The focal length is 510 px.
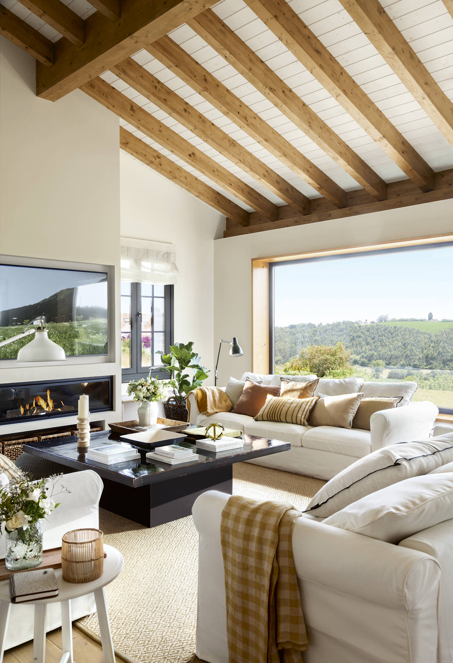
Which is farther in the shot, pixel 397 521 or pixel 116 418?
pixel 116 418

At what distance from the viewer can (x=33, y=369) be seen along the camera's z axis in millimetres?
4598

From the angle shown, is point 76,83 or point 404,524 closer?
point 404,524

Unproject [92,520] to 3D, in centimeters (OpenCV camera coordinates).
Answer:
(-60, 84, 228)

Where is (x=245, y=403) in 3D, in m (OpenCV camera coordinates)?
(0.19, 0.71, 5.05)

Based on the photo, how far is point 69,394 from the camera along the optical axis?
4.91m

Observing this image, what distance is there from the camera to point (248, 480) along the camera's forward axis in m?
4.23

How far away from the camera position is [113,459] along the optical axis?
3.06m

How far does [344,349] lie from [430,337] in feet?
3.45

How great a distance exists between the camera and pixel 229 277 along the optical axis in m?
6.88

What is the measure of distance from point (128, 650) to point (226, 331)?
5.08 m

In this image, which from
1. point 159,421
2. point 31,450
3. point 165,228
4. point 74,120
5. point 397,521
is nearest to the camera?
point 397,521

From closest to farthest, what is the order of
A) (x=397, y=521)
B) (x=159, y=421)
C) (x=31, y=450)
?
(x=397, y=521)
(x=31, y=450)
(x=159, y=421)

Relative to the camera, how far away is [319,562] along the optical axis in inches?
56.8

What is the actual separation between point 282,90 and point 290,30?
68 centimetres

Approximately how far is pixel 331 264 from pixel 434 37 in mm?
2932

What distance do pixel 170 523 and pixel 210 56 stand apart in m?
3.71

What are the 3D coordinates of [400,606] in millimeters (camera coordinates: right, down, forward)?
(425, 673, 1251)

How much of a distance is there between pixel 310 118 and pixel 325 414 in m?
2.64

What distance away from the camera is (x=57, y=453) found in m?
3.28

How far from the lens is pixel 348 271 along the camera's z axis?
607 cm

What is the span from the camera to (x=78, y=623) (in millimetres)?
2172

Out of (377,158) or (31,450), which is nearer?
(31,450)
